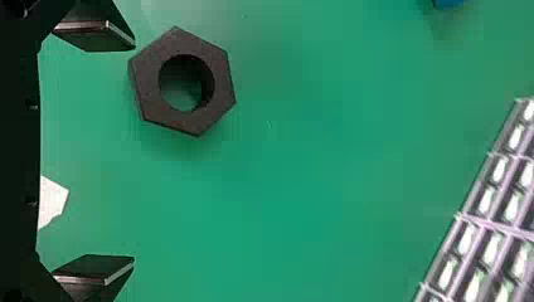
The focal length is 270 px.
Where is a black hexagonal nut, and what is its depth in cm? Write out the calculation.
Location: (179, 43)
Endpoints: (141, 115), (226, 52)
Span in the image = sqrt((226 - 141)^2 + (115 - 52)^2) = 106 px
Actual span: about 9.8 cm
Distance = focal length * actual span / span in the image = 270 * 9.8 / 106 = 25.0 cm
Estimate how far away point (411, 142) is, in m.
0.48
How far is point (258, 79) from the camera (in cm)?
33.5
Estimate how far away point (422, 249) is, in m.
0.53
